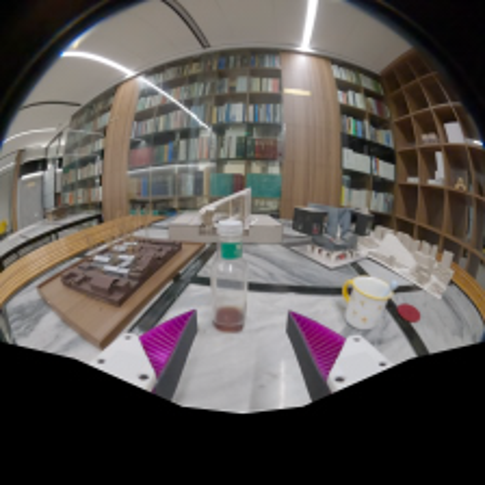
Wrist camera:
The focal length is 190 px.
To set a block down between the white cup at pixel (366, 306) and the small bottle at pixel (230, 269) in the image, which side of the white cup at pixel (366, 306) should it go on, right or left?
left
Turning the image 90 degrees counterclockwise, in which half would the white cup at pixel (366, 306) land, top or bottom?
top
